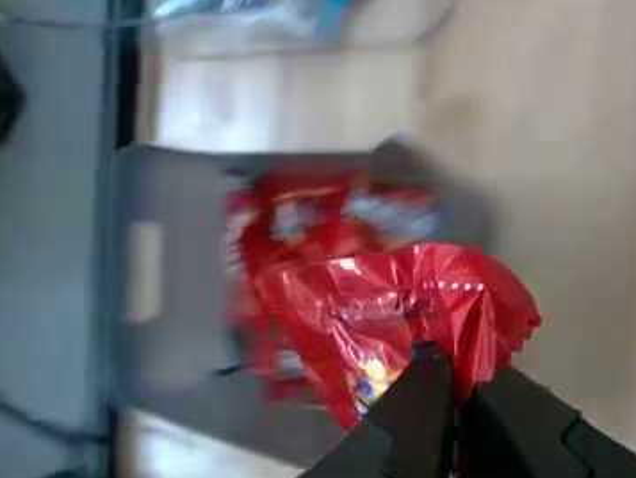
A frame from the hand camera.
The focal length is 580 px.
Q: Is pixel [9, 172] further away from the camera than pixel [455, 214]?
[a] No [b] Yes
A: b
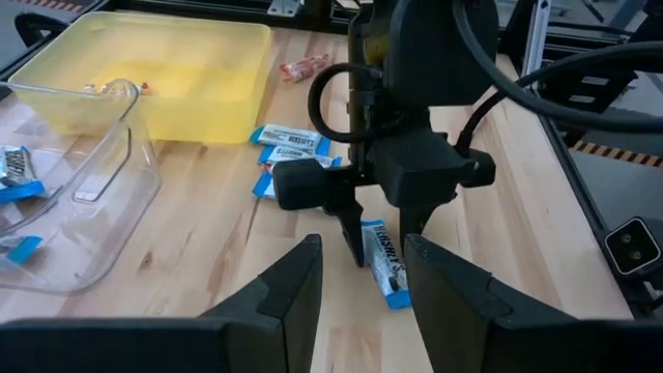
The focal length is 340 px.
Q: Is pixel [328, 23] further away from the camera than pixel [25, 147]?
[a] No [b] Yes
A: b
